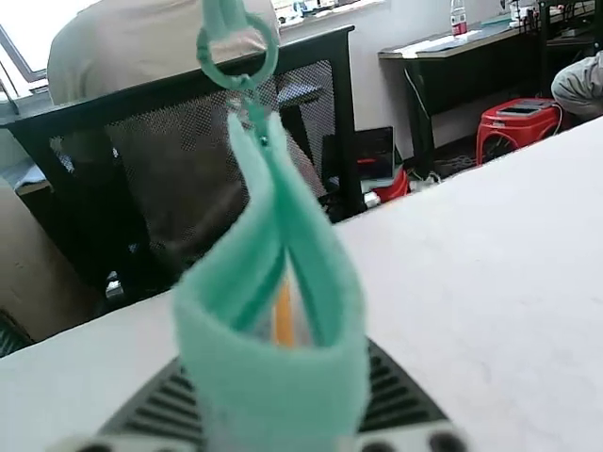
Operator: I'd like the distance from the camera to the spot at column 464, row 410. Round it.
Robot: 23 cm
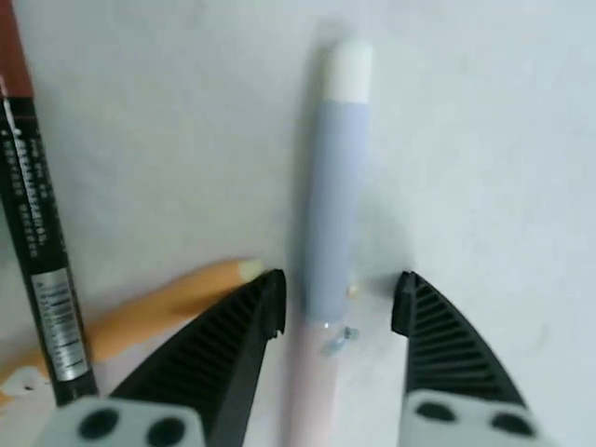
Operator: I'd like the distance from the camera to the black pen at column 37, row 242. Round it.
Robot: 10 cm
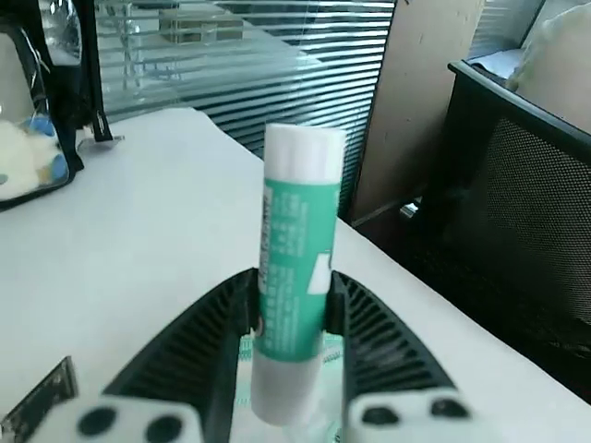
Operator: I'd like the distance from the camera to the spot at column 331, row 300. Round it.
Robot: 13 cm
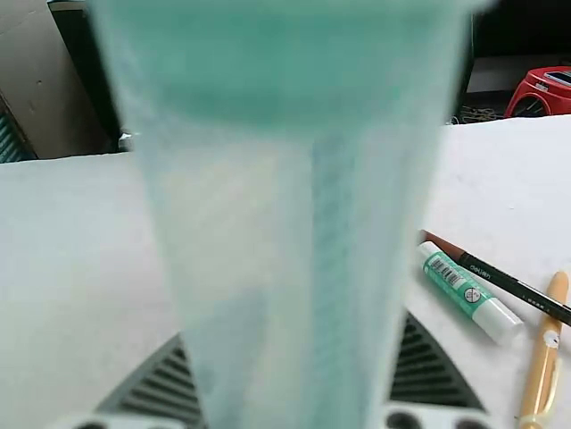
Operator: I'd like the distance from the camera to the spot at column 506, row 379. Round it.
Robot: 21 cm
